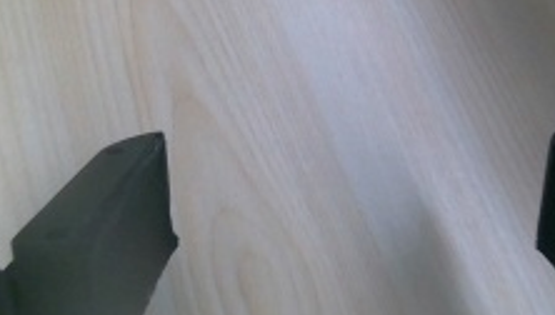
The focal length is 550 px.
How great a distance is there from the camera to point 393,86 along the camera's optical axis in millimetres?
160

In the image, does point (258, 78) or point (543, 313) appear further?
point (258, 78)

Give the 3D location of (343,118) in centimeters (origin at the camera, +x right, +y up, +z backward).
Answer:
(2.0, 1.2, -15.9)

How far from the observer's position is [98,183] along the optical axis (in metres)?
0.083

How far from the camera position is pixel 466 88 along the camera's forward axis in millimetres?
157

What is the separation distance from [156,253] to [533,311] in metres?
0.104

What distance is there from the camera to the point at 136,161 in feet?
0.291

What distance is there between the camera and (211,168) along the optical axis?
160 millimetres

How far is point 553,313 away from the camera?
0.142m

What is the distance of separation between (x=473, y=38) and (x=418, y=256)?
0.067 metres

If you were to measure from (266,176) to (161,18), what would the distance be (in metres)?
0.061

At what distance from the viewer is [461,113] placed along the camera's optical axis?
15.6cm

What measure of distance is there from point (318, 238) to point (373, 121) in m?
0.038

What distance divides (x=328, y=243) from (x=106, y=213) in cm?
8.7

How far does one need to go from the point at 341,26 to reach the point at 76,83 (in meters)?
0.084

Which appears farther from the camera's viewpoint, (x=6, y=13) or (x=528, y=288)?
(x=6, y=13)

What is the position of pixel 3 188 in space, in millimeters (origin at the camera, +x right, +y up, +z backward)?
(-81, -9, -166)

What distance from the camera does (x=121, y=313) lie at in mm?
79

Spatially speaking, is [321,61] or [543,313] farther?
[321,61]

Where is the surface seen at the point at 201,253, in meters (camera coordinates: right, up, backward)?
(-0.021, -0.027, -0.155)

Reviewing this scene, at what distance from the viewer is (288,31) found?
167 mm
